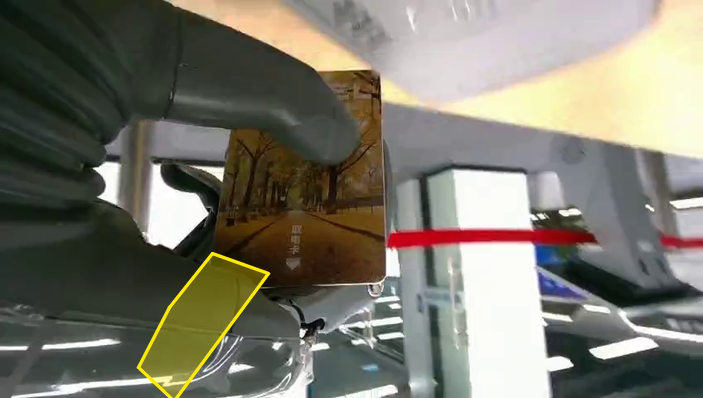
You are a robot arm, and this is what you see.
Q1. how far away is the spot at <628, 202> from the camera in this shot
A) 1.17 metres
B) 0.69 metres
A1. A

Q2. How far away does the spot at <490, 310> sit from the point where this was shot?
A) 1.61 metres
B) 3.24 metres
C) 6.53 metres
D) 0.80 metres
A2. B

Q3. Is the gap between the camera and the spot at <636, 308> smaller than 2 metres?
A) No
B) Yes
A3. B

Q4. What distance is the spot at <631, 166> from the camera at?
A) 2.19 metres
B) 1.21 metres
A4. B

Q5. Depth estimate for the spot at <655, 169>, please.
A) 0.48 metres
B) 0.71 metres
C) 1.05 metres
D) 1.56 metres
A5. D

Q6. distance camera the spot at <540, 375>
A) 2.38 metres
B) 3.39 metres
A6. B

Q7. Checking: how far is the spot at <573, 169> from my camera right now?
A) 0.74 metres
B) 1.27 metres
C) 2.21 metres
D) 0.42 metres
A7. B

